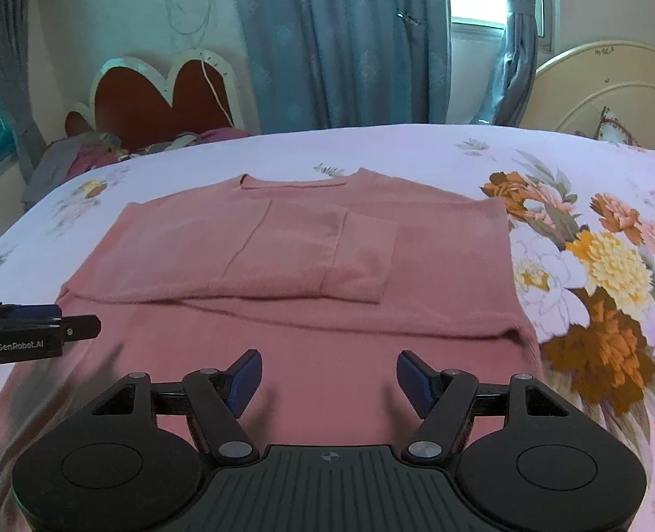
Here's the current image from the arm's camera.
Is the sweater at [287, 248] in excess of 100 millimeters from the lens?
Yes
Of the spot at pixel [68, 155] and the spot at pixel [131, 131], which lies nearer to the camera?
The spot at pixel [68, 155]
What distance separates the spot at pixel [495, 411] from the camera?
81 millimeters
